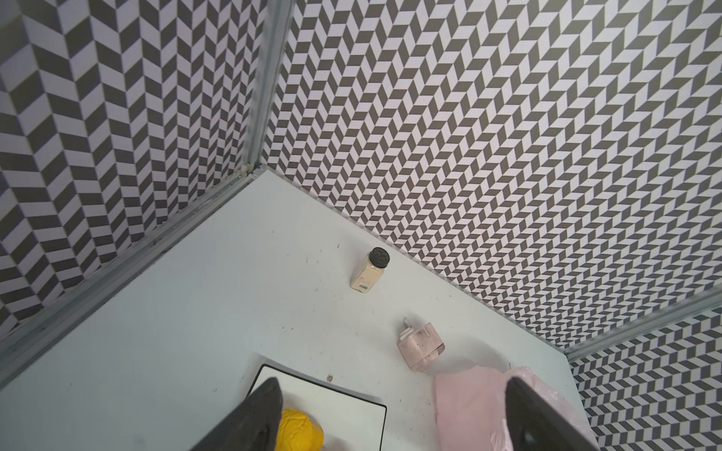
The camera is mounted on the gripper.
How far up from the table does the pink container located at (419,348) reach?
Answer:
5.9 centimetres.
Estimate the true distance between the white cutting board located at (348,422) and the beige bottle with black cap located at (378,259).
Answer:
27.0 centimetres.
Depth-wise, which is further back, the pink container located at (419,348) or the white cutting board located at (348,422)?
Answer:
The pink container.
